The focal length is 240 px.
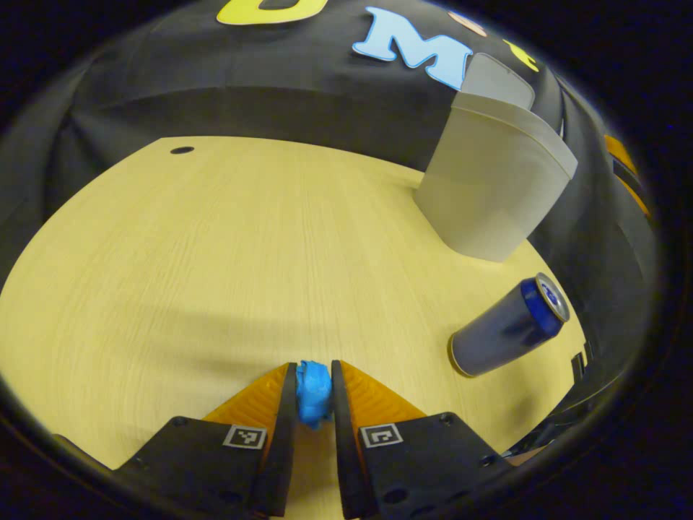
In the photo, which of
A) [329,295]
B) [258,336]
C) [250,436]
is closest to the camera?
[250,436]

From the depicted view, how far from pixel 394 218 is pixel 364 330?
23.9 cm

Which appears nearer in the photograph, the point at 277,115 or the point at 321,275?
the point at 321,275

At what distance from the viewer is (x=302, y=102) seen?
18.38 inches

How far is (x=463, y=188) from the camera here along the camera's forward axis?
0.329m

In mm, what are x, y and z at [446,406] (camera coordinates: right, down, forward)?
(99, 148, 157)

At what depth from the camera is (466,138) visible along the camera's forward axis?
0.297m

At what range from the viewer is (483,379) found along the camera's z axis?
189 mm

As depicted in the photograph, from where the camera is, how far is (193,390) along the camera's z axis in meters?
0.108

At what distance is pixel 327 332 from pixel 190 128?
0.708 m

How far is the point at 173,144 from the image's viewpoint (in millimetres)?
405

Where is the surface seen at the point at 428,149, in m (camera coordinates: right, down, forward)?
(0.269, -0.389, 0.616)

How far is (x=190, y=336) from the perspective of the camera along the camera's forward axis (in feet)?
0.450

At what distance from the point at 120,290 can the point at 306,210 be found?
0.839 feet

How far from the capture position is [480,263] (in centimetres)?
36.5

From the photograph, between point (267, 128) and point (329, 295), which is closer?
point (329, 295)

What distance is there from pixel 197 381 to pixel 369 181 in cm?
48.1

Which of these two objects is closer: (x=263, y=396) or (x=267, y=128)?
(x=263, y=396)

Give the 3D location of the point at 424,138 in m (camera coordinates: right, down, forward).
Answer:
(0.250, -0.413, 0.584)

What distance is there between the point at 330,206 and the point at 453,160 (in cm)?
23.9

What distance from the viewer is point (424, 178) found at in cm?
43.0

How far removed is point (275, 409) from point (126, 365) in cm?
13.2

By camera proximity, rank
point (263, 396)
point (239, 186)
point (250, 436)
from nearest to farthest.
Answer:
point (250, 436)
point (263, 396)
point (239, 186)
